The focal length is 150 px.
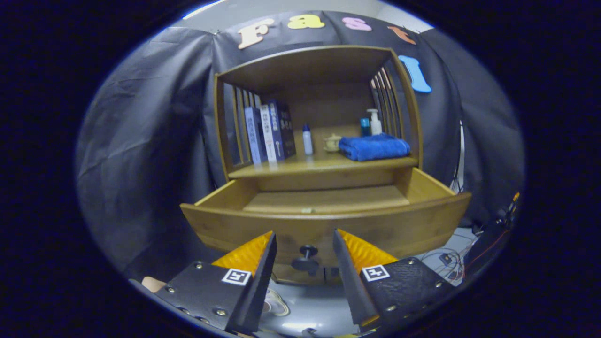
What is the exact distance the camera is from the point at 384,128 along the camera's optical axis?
518 millimetres

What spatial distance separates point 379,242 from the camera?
0.159m

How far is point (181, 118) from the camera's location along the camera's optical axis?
487mm

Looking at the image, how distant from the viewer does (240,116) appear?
1.678ft

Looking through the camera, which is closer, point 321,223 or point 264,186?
point 321,223

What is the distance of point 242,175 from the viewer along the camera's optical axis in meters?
0.400

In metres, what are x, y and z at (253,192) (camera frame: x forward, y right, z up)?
(0.509, -0.174, -0.069)

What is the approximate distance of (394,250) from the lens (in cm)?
16.0

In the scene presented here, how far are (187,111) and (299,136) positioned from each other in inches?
23.36

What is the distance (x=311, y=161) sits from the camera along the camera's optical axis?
1.485 feet

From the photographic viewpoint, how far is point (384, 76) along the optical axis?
1.195ft

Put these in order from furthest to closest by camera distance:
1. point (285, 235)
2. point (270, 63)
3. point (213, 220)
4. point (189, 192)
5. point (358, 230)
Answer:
point (189, 192) → point (270, 63) → point (213, 220) → point (285, 235) → point (358, 230)

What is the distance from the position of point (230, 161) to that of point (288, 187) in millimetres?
218

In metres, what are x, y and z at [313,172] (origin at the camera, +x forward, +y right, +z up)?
(0.362, 0.022, 0.007)

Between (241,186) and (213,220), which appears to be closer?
(213,220)

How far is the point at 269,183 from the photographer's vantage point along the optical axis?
0.535 m

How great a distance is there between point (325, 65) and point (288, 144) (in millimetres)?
392

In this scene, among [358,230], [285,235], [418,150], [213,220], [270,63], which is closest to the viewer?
[358,230]

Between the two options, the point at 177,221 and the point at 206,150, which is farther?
the point at 206,150

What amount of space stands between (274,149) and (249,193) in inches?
8.16

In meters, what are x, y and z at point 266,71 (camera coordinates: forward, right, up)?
(0.403, -0.129, 0.412)

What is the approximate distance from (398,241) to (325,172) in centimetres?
24.0

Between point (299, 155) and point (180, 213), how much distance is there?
1.944ft
